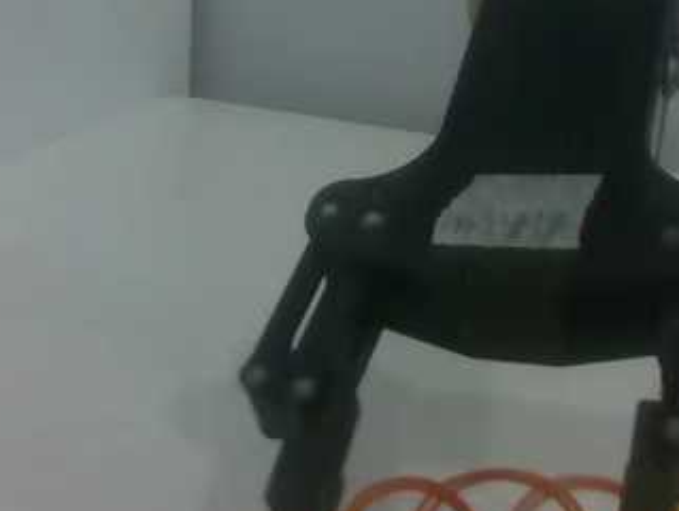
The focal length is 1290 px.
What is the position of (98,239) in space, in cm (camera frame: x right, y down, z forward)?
(-12.4, -0.8, 66.1)

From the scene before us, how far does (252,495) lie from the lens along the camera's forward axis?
0.440m

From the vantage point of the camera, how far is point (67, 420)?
1.569ft

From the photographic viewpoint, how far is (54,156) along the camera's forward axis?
0.792 metres

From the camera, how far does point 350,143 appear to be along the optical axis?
0.866m

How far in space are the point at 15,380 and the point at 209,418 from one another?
0.267 feet

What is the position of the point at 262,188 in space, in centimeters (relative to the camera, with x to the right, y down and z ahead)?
(-4.5, -4.0, 76.2)

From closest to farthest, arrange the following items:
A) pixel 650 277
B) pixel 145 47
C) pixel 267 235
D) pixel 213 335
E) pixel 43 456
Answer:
pixel 650 277 < pixel 43 456 < pixel 213 335 < pixel 267 235 < pixel 145 47

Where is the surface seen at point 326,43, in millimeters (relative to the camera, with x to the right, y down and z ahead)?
(-9, -155, 945)

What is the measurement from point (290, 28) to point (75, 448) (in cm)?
54.7

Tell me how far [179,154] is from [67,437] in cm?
37.5

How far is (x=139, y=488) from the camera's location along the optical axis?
0.437 m

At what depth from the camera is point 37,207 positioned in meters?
0.700

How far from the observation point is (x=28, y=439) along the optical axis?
1.517 ft

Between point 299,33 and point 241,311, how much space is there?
16.16 inches

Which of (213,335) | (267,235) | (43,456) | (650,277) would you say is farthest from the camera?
(267,235)

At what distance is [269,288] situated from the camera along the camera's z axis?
61.5 centimetres

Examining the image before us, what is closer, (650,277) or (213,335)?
(650,277)

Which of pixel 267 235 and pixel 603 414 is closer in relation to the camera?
pixel 603 414

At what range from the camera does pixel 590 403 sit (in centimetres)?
52.6

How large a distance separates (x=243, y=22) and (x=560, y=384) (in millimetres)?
503

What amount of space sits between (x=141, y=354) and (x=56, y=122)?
0.315 m

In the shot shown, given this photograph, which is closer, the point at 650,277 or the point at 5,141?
the point at 650,277
